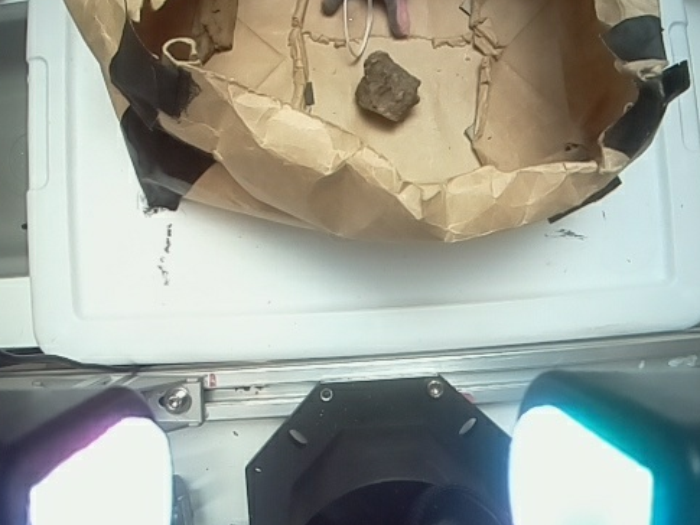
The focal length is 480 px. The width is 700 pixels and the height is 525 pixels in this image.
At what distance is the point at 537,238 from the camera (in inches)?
11.00

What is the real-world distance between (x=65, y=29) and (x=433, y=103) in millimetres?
226

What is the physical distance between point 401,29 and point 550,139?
103 mm

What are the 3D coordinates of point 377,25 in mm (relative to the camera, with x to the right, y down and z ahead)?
(16, -135, 266)

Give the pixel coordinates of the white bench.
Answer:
(321, 286)

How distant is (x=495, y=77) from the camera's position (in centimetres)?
26.9

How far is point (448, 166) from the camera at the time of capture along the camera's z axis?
26.6 cm

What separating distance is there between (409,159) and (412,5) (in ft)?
0.30

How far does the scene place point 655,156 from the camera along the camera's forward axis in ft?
0.93

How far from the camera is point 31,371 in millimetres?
278

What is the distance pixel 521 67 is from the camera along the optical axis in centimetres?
26.6

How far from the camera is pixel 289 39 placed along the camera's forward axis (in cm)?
26.3

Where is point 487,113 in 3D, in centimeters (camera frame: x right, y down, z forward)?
(7.8, -8.4, 26.8)

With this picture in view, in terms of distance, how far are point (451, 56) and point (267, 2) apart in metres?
0.11

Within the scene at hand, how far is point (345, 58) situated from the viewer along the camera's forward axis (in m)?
0.27
